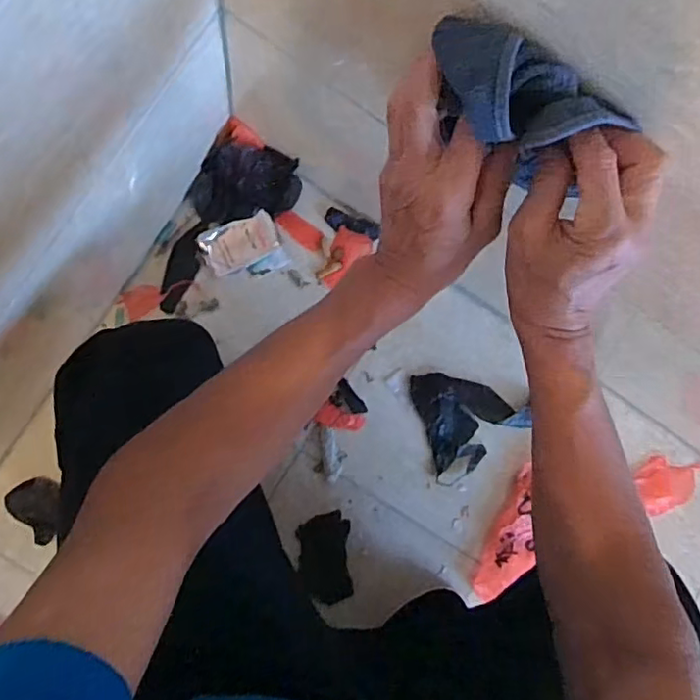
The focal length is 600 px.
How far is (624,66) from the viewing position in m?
0.31

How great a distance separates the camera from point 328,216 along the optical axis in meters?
0.80

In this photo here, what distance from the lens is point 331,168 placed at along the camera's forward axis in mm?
796

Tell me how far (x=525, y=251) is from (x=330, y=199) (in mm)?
484

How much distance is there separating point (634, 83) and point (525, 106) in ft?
0.19

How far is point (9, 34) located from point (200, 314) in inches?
19.06

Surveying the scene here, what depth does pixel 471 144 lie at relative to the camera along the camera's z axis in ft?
1.18

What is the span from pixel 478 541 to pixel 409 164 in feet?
1.90

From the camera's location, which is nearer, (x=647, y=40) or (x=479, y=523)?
(x=647, y=40)

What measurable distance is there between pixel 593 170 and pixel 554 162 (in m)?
0.03

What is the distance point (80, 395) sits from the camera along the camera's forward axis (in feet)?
1.71

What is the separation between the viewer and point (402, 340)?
795 millimetres

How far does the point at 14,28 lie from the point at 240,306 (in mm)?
493

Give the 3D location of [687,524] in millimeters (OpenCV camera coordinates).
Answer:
(464, 239, 829)

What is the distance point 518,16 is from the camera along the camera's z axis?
324 mm

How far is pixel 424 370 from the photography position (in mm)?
799

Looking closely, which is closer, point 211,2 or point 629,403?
point 211,2

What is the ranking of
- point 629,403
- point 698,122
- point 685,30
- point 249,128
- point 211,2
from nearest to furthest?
point 685,30
point 698,122
point 211,2
point 249,128
point 629,403

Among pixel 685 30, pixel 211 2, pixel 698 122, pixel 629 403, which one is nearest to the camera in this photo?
pixel 685 30

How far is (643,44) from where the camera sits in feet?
0.97

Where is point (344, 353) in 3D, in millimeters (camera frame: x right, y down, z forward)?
(-3, 2, 387)

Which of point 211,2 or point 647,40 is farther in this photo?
point 211,2

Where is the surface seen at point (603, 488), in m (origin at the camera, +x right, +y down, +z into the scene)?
(0.155, 0.085, 0.369)
